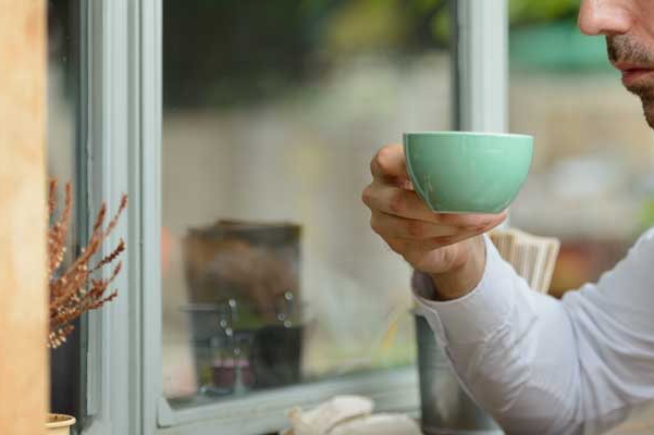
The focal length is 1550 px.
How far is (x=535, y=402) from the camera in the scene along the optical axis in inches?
69.1

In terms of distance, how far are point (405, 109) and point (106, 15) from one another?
351 cm

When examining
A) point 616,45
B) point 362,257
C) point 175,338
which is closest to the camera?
point 616,45

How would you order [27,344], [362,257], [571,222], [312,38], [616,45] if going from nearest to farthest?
[27,344] < [616,45] < [362,257] < [571,222] < [312,38]

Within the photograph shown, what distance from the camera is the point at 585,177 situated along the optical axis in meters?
4.55

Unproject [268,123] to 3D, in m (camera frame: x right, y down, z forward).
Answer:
(-0.20, -0.32, 5.35)

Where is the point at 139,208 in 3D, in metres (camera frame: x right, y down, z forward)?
(-0.20, -0.01, 1.70)

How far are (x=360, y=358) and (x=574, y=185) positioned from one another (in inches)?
95.2

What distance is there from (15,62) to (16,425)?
241 mm

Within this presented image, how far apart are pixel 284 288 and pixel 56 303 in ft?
1.92

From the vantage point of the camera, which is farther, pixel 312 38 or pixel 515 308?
pixel 312 38

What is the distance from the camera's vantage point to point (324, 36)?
5.41 meters

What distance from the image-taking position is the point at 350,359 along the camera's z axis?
2206mm

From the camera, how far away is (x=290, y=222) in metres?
2.13

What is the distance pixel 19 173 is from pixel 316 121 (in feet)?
13.8

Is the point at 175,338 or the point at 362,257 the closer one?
the point at 175,338

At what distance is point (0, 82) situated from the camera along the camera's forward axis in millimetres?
1025

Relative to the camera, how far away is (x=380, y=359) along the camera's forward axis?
223 cm

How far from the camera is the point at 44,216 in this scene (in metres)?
1.07

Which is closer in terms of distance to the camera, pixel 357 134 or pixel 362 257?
pixel 362 257

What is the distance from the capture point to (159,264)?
172 centimetres

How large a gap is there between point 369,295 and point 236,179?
2374 mm

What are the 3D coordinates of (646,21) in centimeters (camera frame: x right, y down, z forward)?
(31, -19, 150)
